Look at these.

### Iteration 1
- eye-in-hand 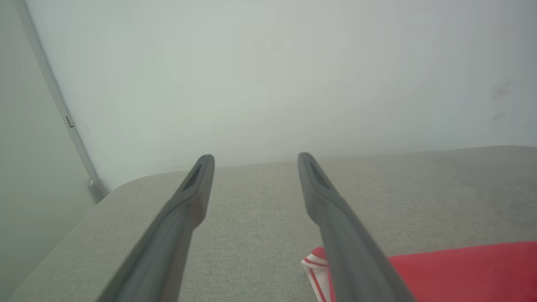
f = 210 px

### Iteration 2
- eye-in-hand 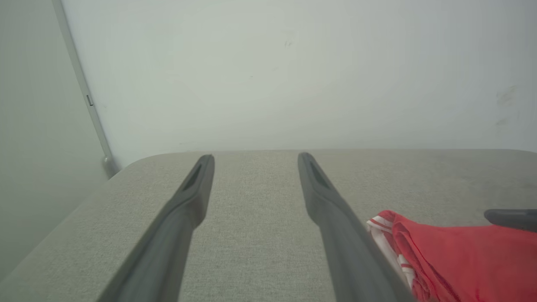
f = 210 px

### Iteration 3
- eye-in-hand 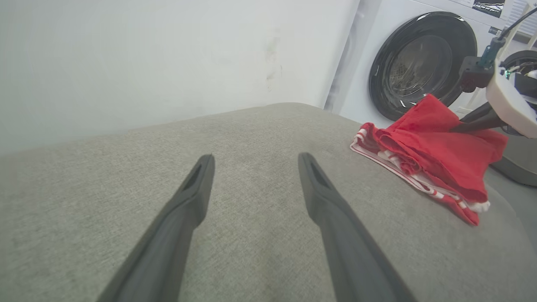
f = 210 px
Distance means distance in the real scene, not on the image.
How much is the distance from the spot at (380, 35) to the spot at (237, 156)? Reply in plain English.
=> That's roughly 29.7 inches.
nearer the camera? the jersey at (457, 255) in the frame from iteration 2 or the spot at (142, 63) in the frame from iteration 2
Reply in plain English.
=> The nearer one is the jersey at (457, 255) in the frame from iteration 2.
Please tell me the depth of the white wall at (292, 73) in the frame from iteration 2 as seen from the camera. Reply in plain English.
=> Somewhere near 25.5 inches.
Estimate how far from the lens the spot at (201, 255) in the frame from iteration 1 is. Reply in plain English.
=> Looks like 11.1 inches.
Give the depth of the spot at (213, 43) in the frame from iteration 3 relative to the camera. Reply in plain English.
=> The camera is 21.2 inches from the spot at (213, 43) in the frame from iteration 3.
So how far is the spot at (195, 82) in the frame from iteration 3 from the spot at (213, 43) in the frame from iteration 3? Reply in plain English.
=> I get 4.4 inches.
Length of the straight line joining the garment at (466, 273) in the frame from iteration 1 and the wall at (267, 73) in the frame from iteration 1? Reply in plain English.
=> About 22.4 inches.
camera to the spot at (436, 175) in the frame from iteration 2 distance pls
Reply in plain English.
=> It's roughly 16.0 inches from the lens.
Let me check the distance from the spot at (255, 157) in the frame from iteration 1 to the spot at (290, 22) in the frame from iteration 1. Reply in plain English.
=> I get 16.3 inches.
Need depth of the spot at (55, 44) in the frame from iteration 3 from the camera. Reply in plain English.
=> 12.7 inches or so.
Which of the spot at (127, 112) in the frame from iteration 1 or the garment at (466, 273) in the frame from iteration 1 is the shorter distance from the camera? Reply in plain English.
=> The garment at (466, 273) in the frame from iteration 1 is nearer the lens.
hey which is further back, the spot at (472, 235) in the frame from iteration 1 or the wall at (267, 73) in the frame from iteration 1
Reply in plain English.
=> It's the wall at (267, 73) in the frame from iteration 1.
